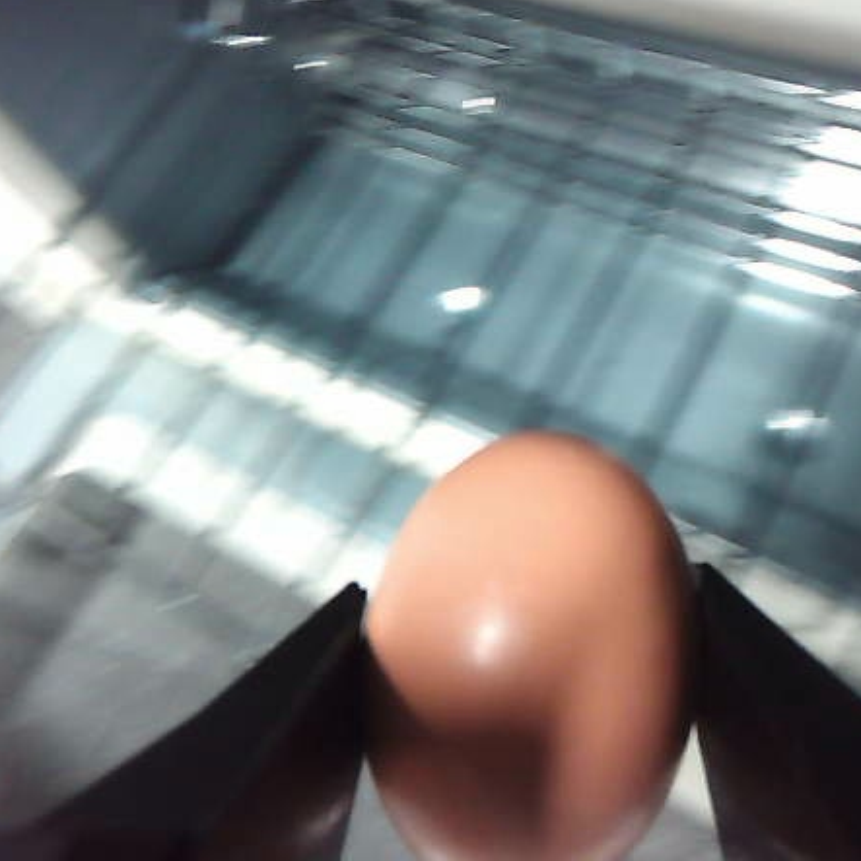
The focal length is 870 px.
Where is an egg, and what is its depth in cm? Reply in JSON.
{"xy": [529, 619], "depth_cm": 9.4}
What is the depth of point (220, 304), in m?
0.28
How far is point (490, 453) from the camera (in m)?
0.11
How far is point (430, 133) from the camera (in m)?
0.29
